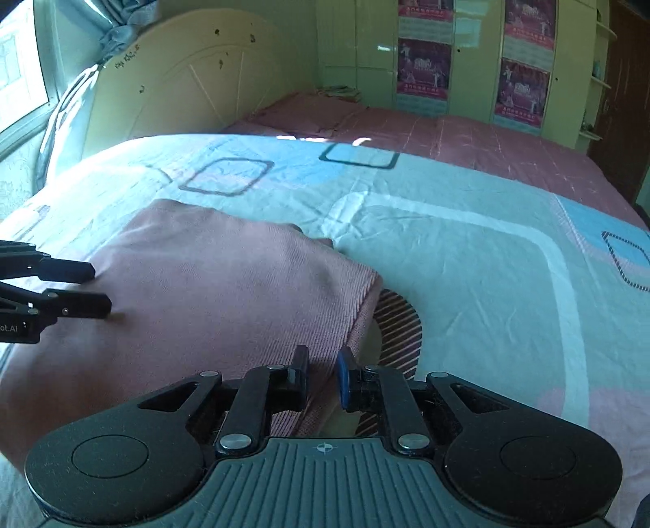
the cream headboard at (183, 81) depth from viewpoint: 0.888 metres
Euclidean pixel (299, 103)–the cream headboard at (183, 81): 0.772 metres
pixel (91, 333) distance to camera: 0.161 metres
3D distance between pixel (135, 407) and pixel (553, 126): 2.572 metres
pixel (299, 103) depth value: 1.504 metres
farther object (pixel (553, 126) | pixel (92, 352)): pixel (553, 126)
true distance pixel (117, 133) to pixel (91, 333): 0.915 metres
